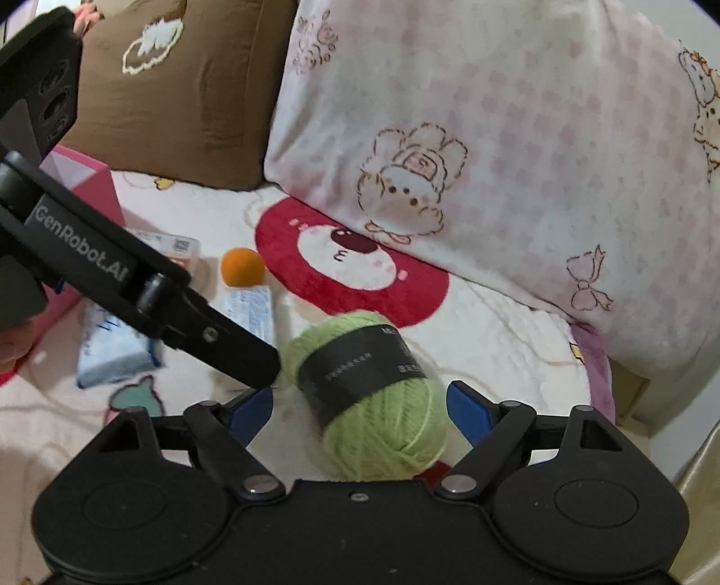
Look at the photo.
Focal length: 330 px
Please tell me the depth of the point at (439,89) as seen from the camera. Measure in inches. 9.9 in.
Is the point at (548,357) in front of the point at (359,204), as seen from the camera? Yes.
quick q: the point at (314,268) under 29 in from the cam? Yes.
